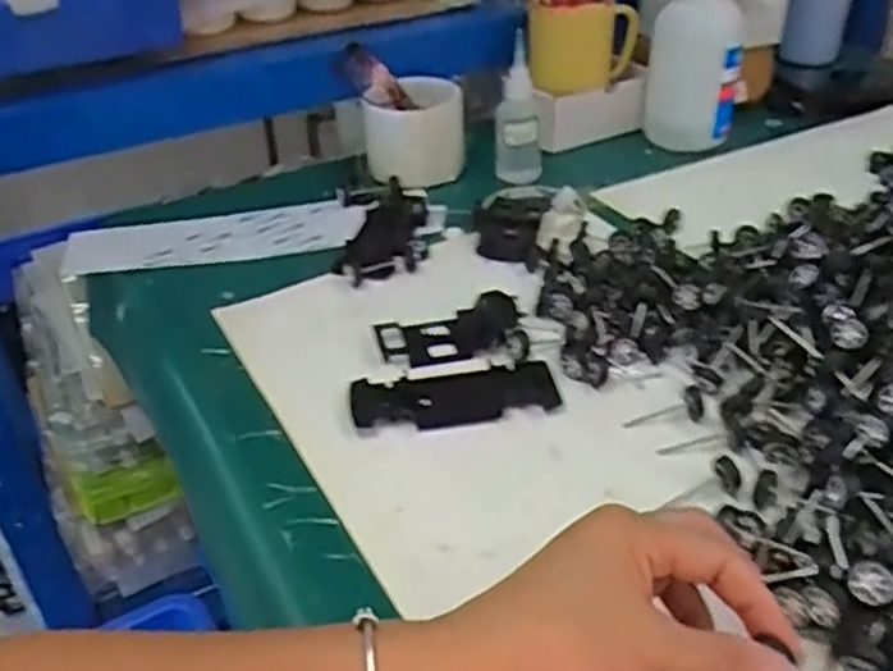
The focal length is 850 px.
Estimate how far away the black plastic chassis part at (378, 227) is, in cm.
68.0
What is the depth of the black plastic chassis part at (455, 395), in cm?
51.6
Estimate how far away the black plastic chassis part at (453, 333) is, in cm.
56.4
